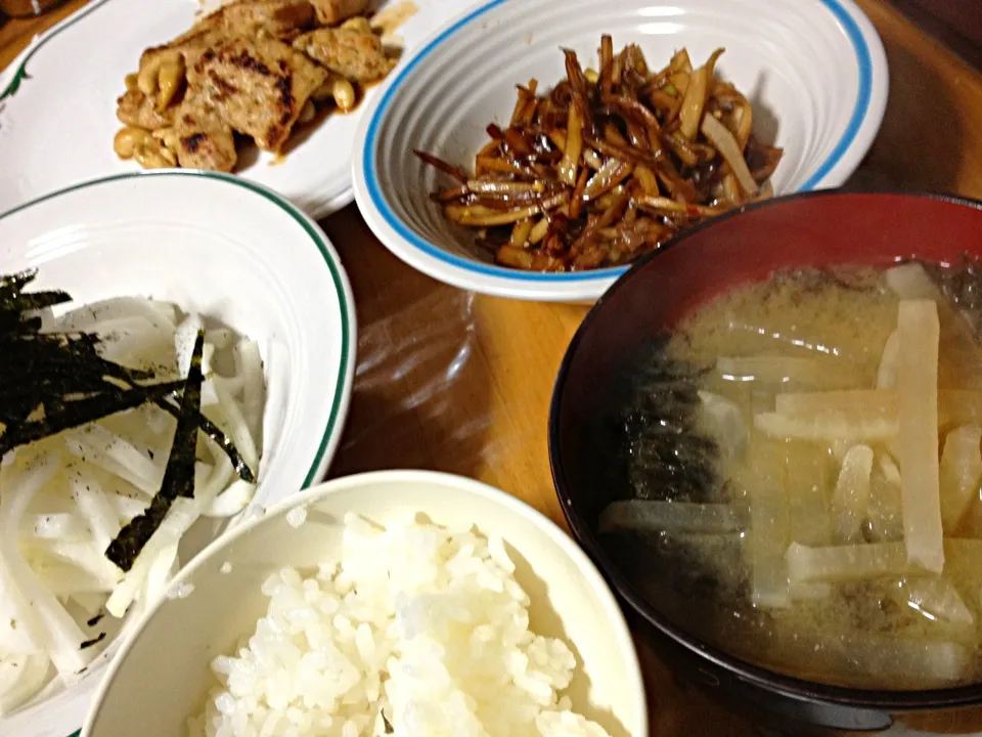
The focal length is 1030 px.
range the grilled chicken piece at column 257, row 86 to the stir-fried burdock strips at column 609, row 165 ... 116 mm
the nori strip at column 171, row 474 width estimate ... 7 mm
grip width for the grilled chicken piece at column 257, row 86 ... 38 mm
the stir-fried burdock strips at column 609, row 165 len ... 85 mm
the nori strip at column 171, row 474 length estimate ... 58 mm
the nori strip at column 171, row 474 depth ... 240 mm
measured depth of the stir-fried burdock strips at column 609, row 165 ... 275 mm
